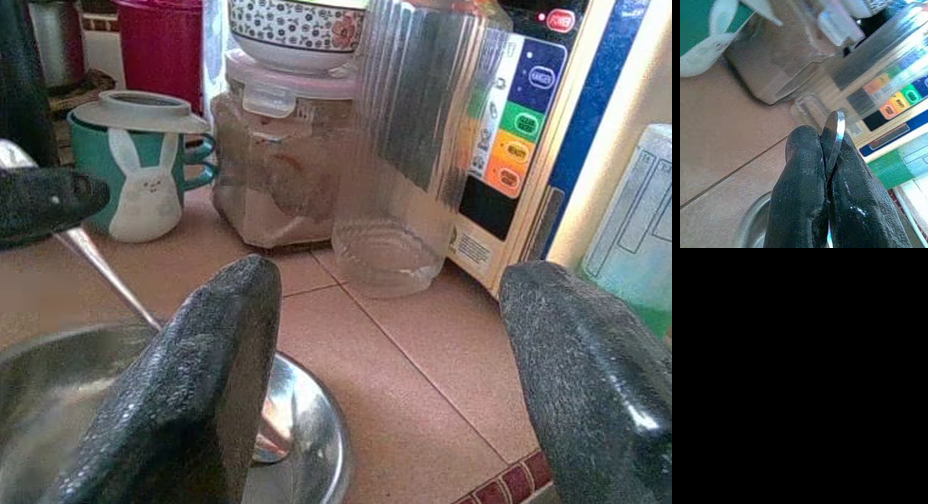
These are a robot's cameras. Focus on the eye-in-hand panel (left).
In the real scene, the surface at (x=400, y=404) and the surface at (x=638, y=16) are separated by twenty-five centimetres, point to point.
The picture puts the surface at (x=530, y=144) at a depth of thirty-one centimetres.
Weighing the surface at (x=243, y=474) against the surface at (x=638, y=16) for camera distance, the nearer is the surface at (x=243, y=474).
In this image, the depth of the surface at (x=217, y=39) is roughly forty-three centimetres.
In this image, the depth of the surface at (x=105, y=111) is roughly thirty-four centimetres.
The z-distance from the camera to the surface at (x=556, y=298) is eight centimetres.
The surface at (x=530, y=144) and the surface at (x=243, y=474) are thirty centimetres apart.
